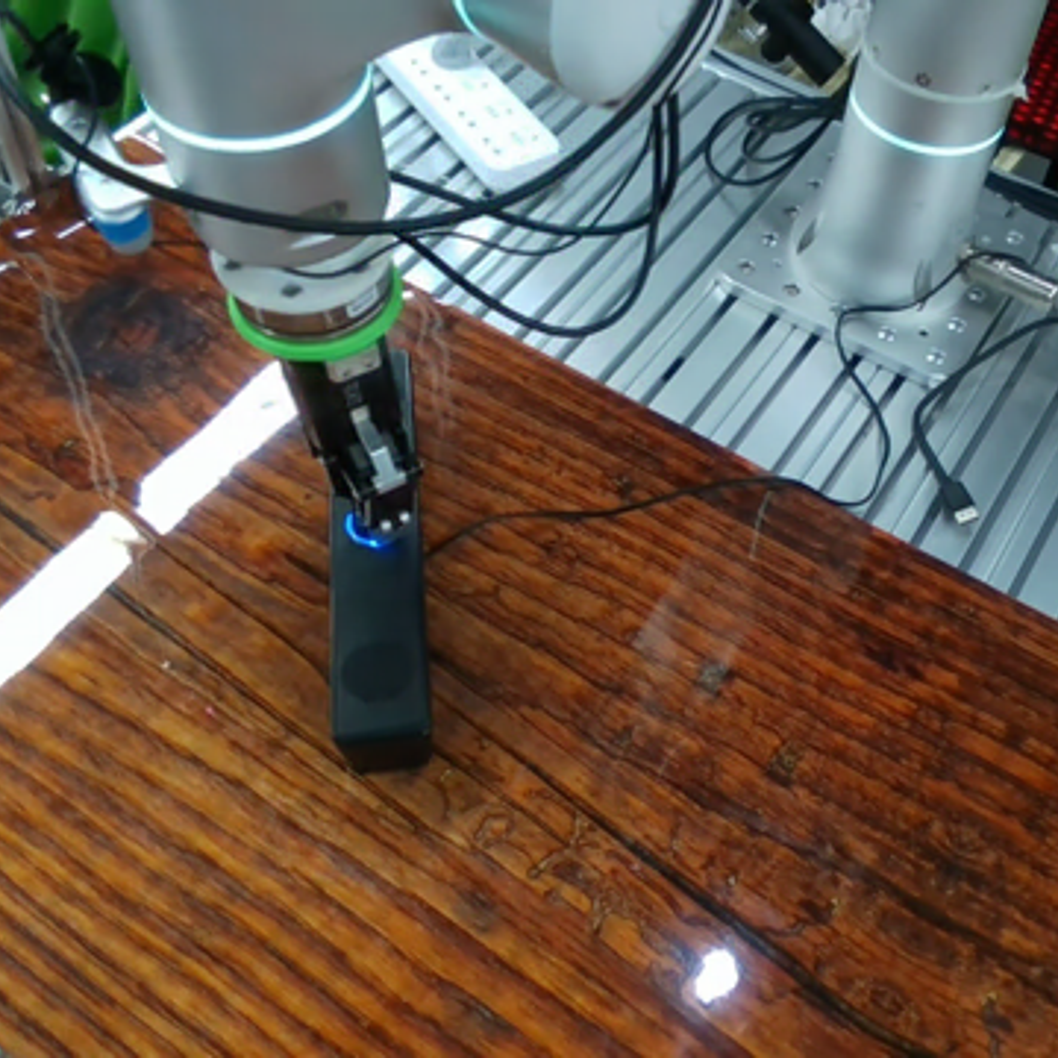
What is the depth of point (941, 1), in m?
0.924
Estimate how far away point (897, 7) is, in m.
0.952
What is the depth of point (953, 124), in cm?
99.3
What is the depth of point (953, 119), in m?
0.989
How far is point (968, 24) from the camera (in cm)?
92.9
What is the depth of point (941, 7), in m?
0.926
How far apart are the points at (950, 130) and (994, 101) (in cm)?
3.7
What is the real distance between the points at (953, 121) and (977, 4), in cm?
9.4
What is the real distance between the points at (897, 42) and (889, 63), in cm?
1.9
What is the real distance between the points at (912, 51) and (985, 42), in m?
0.052
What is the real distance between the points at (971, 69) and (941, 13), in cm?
4.7
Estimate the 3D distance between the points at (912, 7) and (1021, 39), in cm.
8.2
